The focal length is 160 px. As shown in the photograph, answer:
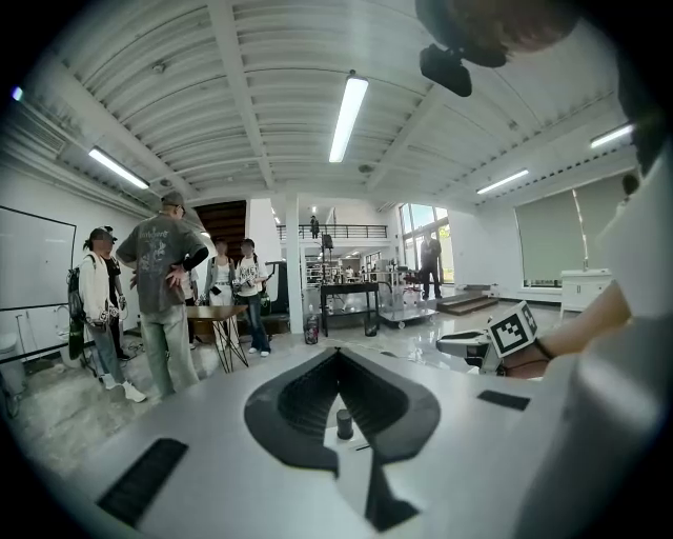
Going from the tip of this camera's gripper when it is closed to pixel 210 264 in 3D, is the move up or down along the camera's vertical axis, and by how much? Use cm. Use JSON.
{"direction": "up", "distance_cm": 12.9}

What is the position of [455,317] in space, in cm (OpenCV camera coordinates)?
(253.7, 100.4, 282.1)

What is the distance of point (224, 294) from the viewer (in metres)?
2.023

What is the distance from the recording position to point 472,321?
240.8cm

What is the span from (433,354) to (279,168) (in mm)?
3652

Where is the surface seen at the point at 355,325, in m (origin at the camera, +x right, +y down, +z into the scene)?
(0.408, 1.122, 3.073)

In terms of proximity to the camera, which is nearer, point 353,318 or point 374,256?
point 353,318

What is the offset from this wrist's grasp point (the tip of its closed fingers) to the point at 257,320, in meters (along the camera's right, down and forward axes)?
(-1.072, 0.636, 1.872)

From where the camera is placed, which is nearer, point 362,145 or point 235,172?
point 362,145

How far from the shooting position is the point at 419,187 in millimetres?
3168

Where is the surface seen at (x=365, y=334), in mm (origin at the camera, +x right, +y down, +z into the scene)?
(500, 1080, 2535)

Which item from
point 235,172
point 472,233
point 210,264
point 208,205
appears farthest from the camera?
point 472,233

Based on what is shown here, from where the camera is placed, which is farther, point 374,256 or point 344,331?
point 374,256

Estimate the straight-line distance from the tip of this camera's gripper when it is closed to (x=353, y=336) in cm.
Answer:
264.3

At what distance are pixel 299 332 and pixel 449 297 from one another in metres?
3.684

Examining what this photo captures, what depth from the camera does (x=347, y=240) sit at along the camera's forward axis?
17.338ft

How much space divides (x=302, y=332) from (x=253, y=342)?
3.042ft

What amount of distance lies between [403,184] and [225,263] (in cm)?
373.0

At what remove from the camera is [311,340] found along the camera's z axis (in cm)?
226.3

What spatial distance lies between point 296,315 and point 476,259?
547.1 centimetres

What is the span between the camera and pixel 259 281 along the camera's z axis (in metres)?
2.055

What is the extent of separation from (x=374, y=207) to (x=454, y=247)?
10.612 ft

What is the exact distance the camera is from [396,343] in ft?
6.886

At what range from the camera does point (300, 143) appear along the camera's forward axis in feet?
6.219

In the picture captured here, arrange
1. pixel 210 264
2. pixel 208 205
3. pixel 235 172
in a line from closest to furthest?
1. pixel 210 264
2. pixel 235 172
3. pixel 208 205

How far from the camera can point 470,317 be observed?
8.682ft

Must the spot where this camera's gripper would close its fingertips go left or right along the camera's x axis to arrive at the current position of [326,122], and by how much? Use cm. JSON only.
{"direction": "left", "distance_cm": 12.0}
